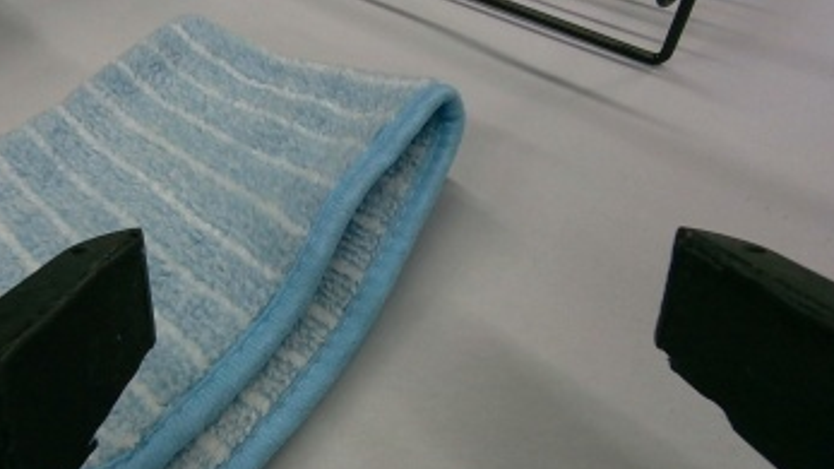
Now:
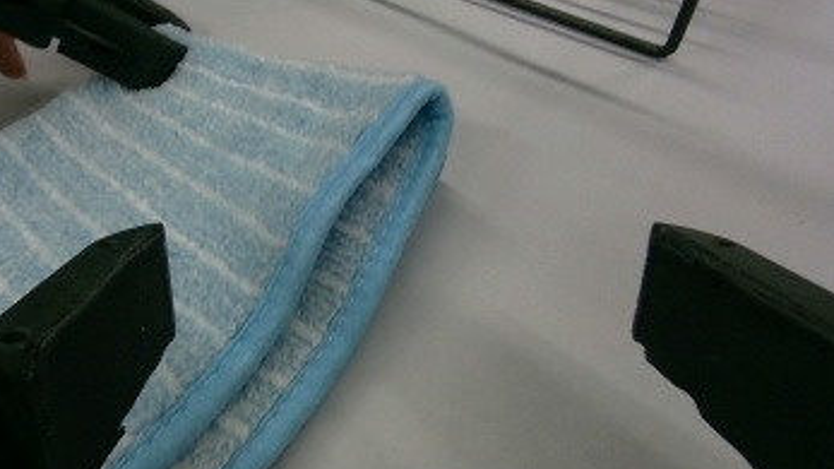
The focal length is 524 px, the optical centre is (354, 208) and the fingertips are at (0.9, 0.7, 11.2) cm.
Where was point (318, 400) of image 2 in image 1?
[333, 378]
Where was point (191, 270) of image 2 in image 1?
[215, 256]
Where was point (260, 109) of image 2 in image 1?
[282, 108]
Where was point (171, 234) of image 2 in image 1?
[196, 223]
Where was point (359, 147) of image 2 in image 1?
[377, 146]
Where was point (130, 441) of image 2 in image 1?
[160, 411]
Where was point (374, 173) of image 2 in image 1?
[390, 169]
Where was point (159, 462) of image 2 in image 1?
[188, 431]
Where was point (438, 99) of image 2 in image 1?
[452, 102]
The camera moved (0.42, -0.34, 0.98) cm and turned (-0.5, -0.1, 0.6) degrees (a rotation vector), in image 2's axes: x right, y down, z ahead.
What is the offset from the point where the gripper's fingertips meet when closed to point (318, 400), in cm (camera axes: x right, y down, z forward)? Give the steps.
Match in image 1: (333, 378)
Lens distortion: small
Corrected for the turn = (333, 378) rotated by (0.5, 0.1, -0.6) degrees = (336, 373)
Shift in y = 373 − 400 = -27 px
Pixels from centre = 373 − 208 = 165 px
Depth = (focal length × move down − pixels from centre × move ahead) ÷ shift = (524 × (-0.34) − 165 × 0.98) ÷ (-27) = (-178.16 − 161.7) ÷ (-27) = -339.86 ÷ (-27) = 12.6 cm
Right of the camera = (x − centre x) × depth ÷ focal length = (318 − 354) × 12.6 ÷ 524 = -0.9 cm
Down from the camera = (y − centre y) × depth ÷ focal length = (400 − 208) × 12.6 ÷ 524 = 4.6 cm
From the fingertips = (right, down, depth) − fingertips = (-0.9, 4.6, 12.6) − (0.9, 0.7, 11.2) = (-1.8, 3.9, 1.4) cm
Is that point where the fingertips would close? no
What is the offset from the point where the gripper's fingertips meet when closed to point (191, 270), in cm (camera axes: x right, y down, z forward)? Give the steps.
Match in image 1: (215, 256)
Lens distortion: small
Corrected for the turn = (215, 256) rotated by (0.5, 0.1, -0.6) degrees = (217, 253)
Shift in x = 217 − 191 = 26 px
Pixels from centre = 217 − 354 = -137 px
Depth = (focal length × move right − pixels from centre × move ahead) ÷ shift = (524 × 0.42 − (-137) × 0.98) ÷ 26 = (220.08 − (-134.26)) ÷ 26 = 354.34 ÷ 26 = 13.6 cm
Right of the camera = (x − centre x) × depth ÷ focal length = (191 − 354) × 13.6 ÷ 524 = -4.2 cm
Down from the camera = (y − centre y) × depth ÷ focal length = (270 − 208) × 13.6 ÷ 524 = 1.6 cm
From the fingertips = (right, down, depth) − fingertips = (-4.2, 1.6, 13.6) − (0.9, 0.7, 11.2) = (-5.1, 0.9, 2.4) cm
Is that point where the fingertips would close? no
